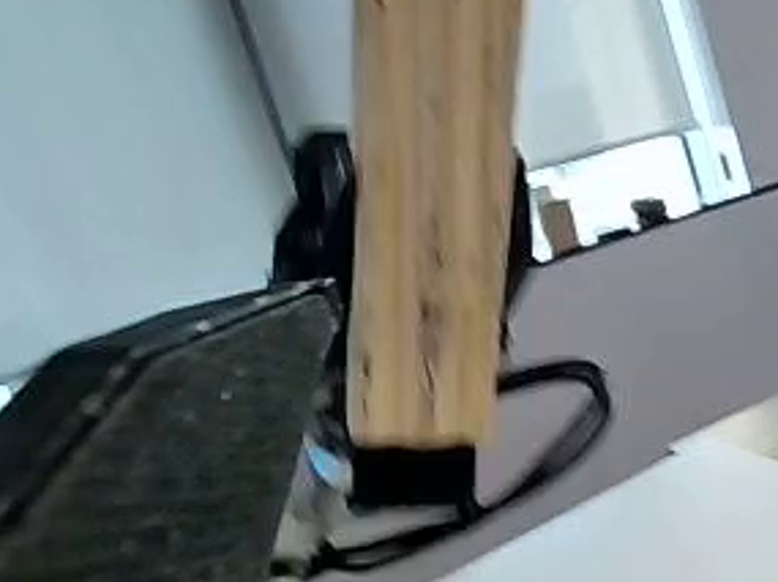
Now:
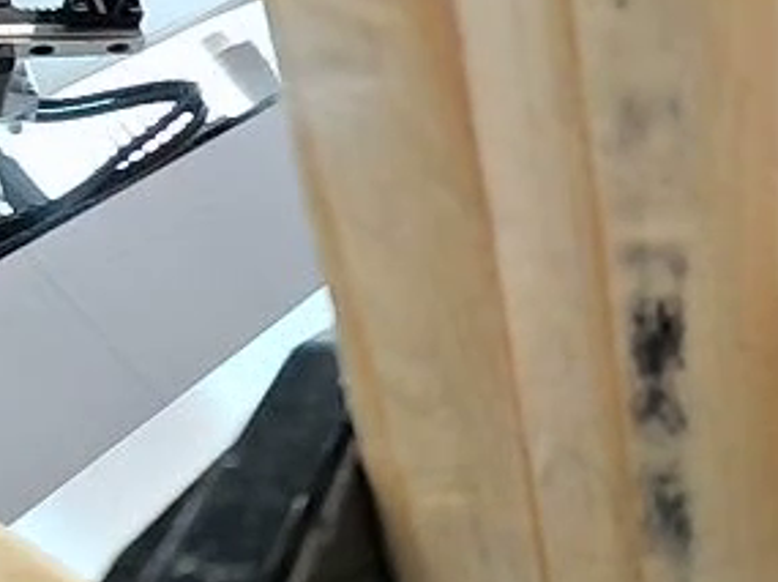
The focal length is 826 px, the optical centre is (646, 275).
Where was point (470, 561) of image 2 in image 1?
out of view
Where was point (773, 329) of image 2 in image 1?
out of view
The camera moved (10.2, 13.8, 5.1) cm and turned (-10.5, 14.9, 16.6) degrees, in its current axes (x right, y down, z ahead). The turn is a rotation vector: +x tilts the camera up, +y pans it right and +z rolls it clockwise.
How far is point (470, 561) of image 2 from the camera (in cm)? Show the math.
In image 1: out of view, so can't triangulate
Depth: about 6.4 cm
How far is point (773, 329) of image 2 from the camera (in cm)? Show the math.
In image 1: out of view, so can't triangulate
Depth: about 5.6 cm
